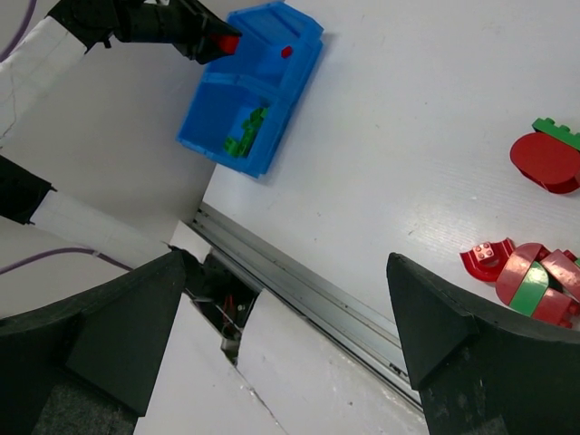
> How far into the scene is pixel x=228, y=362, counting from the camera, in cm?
Roughly 62.5 centimetres.
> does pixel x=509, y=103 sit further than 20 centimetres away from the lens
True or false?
True.
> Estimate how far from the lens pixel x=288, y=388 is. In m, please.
Roughly 0.506 metres.
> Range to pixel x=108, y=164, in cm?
Roughly 76.3 centimetres.
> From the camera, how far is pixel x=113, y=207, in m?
Roughly 0.794 metres.
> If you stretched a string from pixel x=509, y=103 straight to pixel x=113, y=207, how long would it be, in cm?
Roughly 77.2 centimetres.
